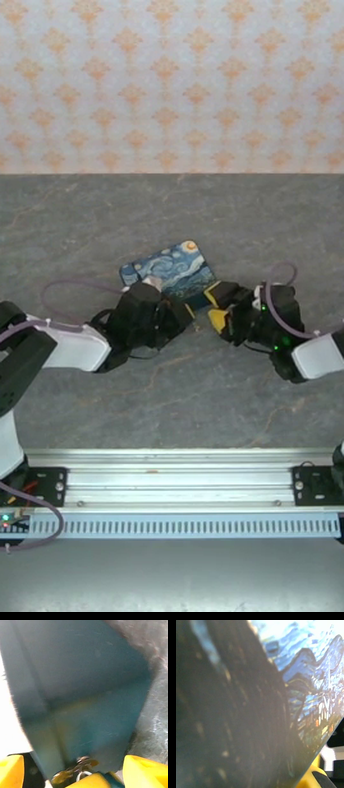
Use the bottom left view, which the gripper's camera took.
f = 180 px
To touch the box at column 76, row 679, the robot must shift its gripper 0.1 cm to the right, 4.1 cm up and 1.4 cm forward.
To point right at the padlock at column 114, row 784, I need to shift 2.8 cm to the right and 3.5 cm down.
